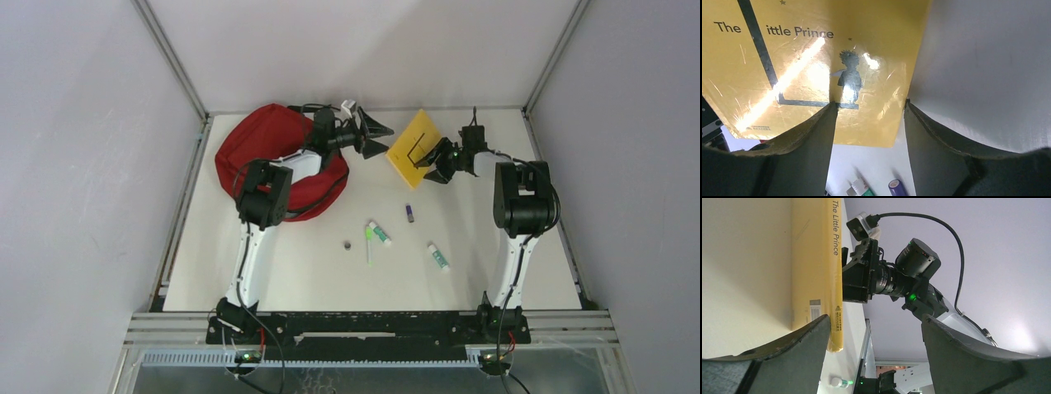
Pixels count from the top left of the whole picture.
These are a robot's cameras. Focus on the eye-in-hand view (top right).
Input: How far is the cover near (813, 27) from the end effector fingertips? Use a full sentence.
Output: The gap between the jaw tips and the cover near (813, 27) is about 0.070 m.
